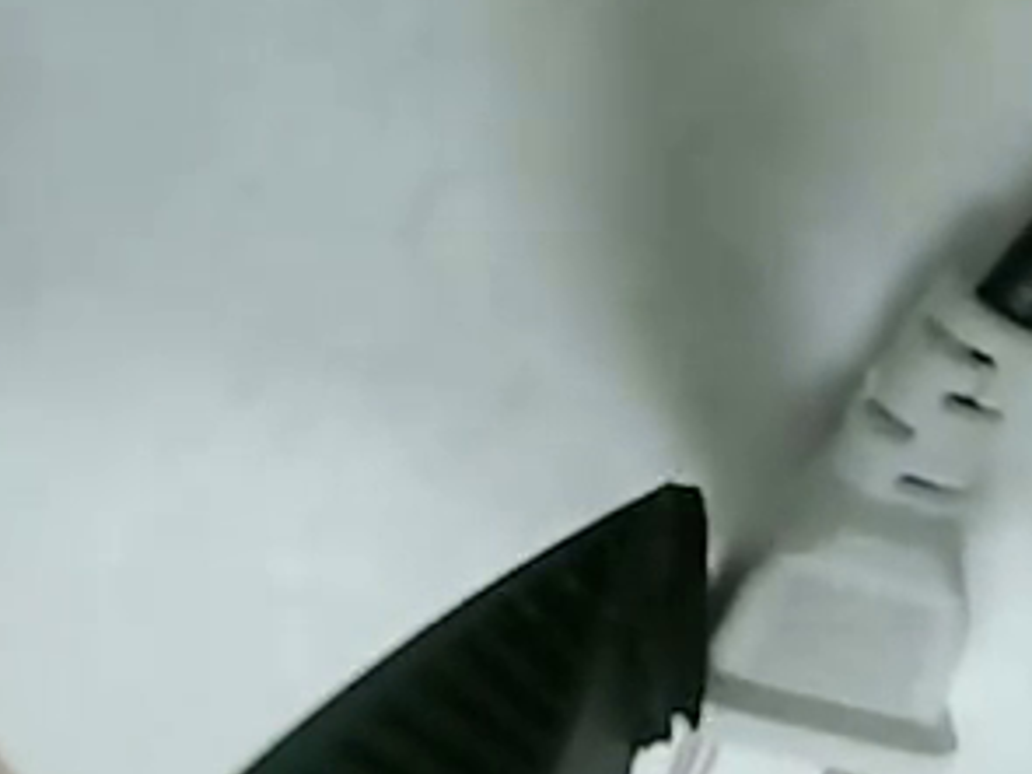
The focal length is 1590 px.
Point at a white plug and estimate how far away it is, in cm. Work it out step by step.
Location: (844, 632)
Edge pixels: (769, 554), (967, 621)
Span in pixels = sqrt((967 - 769)**2 + (621 - 554)**2) = 209 px
Actual span ~ 1.7 cm
Distance = focal length * actual span / span in pixels = 1590 * 1.7 / 209 = 12.9 cm
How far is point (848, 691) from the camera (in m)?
0.131
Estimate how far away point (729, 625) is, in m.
0.131
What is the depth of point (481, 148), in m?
0.119
